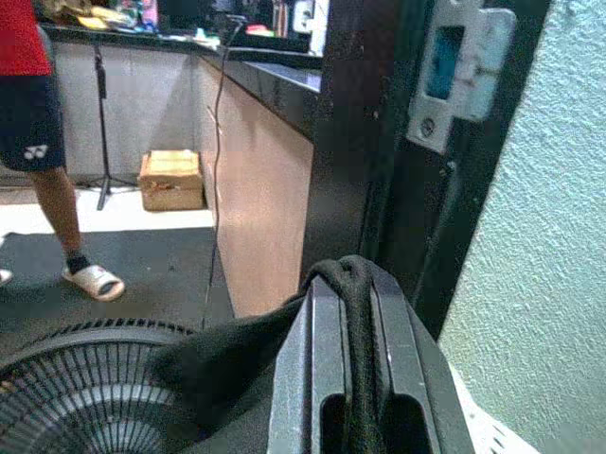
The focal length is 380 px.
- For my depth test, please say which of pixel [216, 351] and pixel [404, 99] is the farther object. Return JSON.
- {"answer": "pixel [404, 99]"}
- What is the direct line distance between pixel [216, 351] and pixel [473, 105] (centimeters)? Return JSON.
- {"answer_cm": 14.0}
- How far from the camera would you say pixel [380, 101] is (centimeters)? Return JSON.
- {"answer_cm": 17.6}
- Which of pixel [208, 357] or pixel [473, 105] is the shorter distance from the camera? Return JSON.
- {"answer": "pixel [208, 357]"}
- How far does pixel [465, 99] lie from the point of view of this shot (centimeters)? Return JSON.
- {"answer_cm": 15.8}
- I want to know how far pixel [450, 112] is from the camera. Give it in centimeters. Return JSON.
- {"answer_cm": 16.3}
